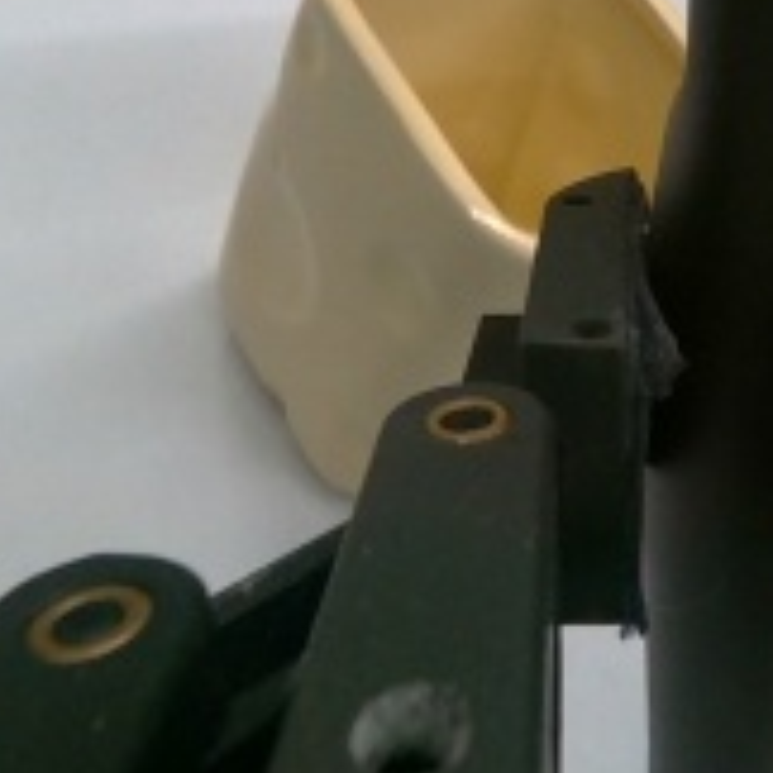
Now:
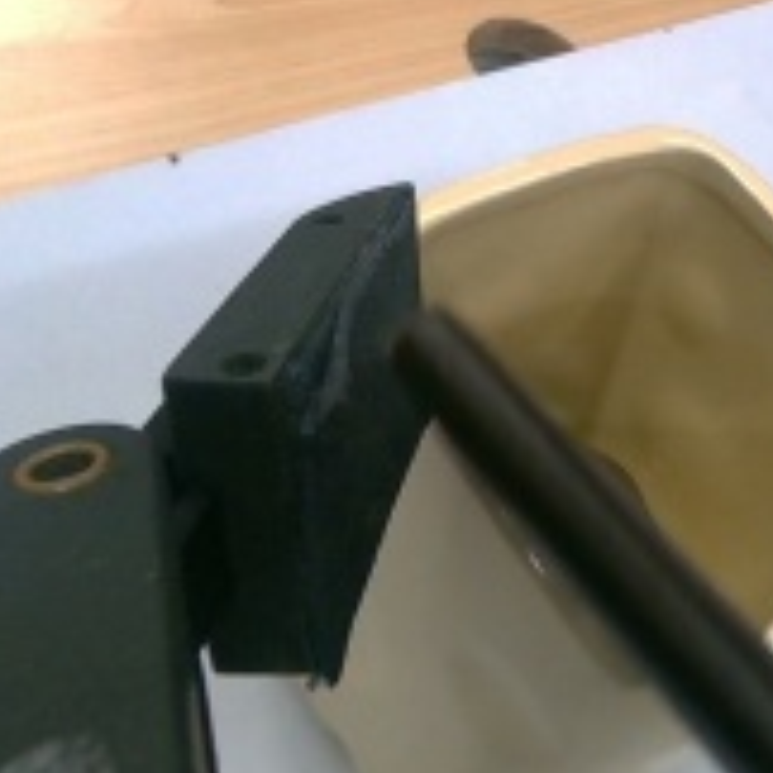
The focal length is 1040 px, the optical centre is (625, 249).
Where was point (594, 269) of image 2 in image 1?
[509, 43]
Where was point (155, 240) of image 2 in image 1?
[146, 27]
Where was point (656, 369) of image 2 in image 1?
[555, 141]
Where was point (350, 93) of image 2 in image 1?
out of view
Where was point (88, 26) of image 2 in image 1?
out of view
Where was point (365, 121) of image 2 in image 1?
out of view
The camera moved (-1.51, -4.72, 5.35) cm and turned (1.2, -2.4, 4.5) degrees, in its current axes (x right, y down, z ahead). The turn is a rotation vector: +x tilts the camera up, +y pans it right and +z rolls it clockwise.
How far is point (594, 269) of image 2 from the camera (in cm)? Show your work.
Same point in image 1: (509, 43)
Lens distortion: small
Corrected for the turn = (509, 43) rotated by (-1.2, 2.4, -4.5) degrees = (538, 74)
Shift in y = 74 − 269 = -195 px
Pixels from centre = 74 − 249 = -175 px
Depth = (focal length × move down − pixels from centre × move ahead) / shift = (1040 × (-4.72) − (-175) × 5.35) / (-195) = (-4908.8 − (-936.25)) / (-195) = -3972.55 / (-195) = 20.4 cm
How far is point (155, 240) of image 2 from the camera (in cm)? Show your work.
Same point in image 1: (146, 27)
Lens distortion: small
Corrected for the turn = (146, 27) rotated by (-1.2, 2.4, -4.5) degrees = (185, 89)
Shift in y = 89 − 240 = -151 px
Pixels from centre = 89 − 249 = -160 px
Depth = (focal length × move down − pixels from centre × move ahead) / shift = (1040 × (-4.72) − (-160) × 5.35) / (-151) = (-4908.8 − (-856)) / (-151) = -4052.8 / (-151) = 26.8 cm
